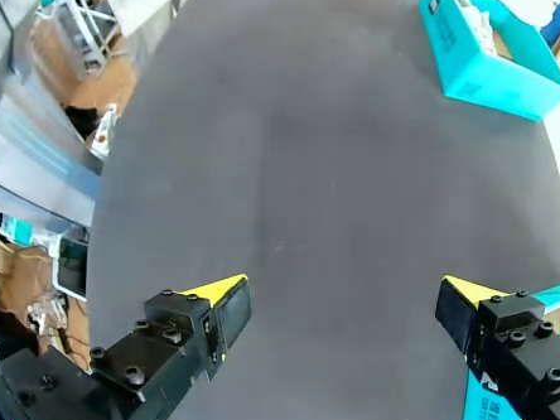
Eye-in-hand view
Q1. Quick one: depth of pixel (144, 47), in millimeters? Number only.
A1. 752

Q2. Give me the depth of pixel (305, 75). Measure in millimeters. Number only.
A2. 439

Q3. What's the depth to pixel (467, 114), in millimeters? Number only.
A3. 403

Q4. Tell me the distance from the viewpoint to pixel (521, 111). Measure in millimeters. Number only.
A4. 380

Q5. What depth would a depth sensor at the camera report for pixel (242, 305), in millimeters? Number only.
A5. 107

